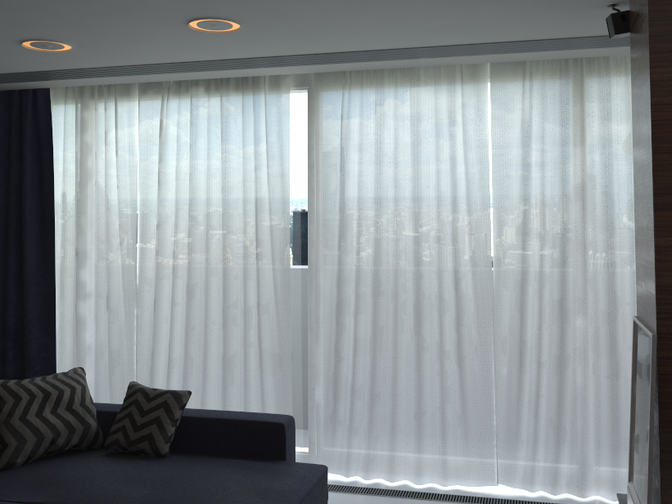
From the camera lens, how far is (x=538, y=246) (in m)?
4.27

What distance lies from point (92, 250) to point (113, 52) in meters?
1.68

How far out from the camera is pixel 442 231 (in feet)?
14.5

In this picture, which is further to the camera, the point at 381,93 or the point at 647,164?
the point at 381,93

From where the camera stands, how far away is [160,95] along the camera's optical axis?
4950 millimetres

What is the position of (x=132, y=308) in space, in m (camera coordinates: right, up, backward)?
(-1.39, -0.38, -5.05)

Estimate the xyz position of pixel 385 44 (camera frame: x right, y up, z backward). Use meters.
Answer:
(0.27, 1.11, -3.78)

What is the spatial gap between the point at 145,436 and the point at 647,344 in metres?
2.69

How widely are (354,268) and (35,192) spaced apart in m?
2.38

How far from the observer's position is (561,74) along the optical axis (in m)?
4.15

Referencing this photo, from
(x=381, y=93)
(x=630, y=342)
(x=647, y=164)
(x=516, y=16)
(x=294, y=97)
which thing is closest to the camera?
(x=647, y=164)

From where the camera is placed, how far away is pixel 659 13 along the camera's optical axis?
2.49 m

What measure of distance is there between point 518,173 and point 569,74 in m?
0.65

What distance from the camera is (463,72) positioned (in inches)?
169

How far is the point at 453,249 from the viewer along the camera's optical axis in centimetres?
437

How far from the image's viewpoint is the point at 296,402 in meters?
4.88

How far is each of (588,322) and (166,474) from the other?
246 cm

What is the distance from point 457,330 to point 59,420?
231 centimetres

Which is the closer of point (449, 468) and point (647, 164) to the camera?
point (647, 164)

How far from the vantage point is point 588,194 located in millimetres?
4183

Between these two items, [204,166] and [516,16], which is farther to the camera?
[204,166]

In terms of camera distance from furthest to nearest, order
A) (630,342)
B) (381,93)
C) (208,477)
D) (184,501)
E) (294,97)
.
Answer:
(294,97)
(381,93)
(630,342)
(208,477)
(184,501)

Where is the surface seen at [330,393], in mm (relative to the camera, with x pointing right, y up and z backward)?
(-34, -883, -4659)
